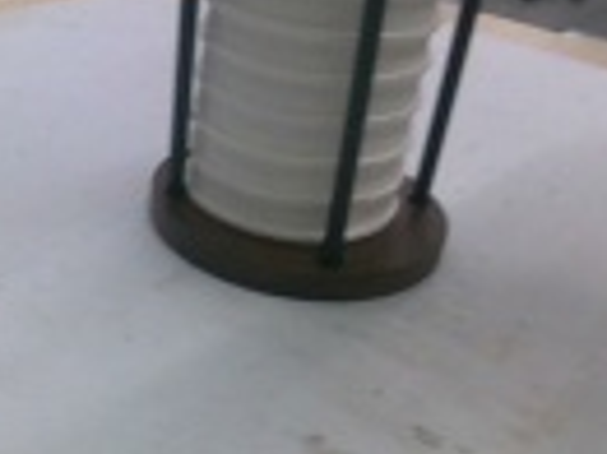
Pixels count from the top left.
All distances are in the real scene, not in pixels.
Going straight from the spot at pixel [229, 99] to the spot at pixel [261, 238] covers 4.7 cm.
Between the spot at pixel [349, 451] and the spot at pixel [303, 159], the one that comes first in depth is the spot at pixel [349, 451].
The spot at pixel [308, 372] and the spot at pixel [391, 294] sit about 5.6 cm from each other.
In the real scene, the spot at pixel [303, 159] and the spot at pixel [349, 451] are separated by 9.8 cm, point to point.
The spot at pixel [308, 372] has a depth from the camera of 29.6 cm.
